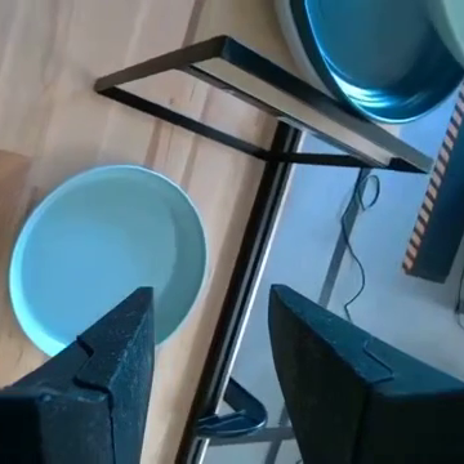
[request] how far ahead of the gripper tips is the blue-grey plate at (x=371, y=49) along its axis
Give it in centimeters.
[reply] 19.2 centimeters.
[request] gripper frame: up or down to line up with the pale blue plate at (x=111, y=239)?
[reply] Down.
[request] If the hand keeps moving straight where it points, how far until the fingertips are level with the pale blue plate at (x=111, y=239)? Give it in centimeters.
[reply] 26.3 centimeters.
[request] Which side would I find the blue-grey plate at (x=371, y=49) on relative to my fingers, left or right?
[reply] Right.
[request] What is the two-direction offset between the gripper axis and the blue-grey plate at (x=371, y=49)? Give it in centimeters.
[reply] 11.4 centimeters to the right, then 7.2 centimeters up.
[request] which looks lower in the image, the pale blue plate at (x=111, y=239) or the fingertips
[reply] The fingertips.
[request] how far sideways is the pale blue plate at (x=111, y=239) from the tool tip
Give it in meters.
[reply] 0.070 meters to the left.
